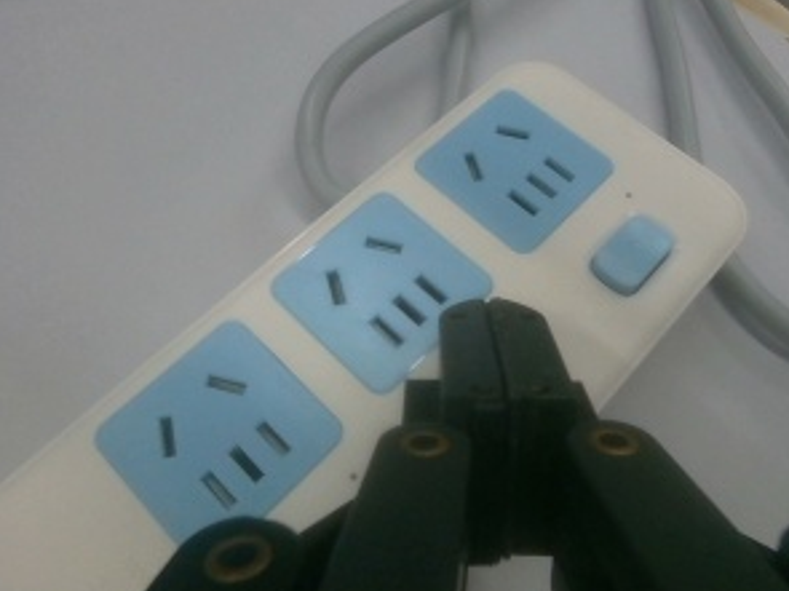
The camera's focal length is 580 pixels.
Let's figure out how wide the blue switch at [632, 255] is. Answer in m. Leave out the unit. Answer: 0.011
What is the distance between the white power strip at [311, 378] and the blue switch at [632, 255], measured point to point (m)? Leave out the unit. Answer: 0.071
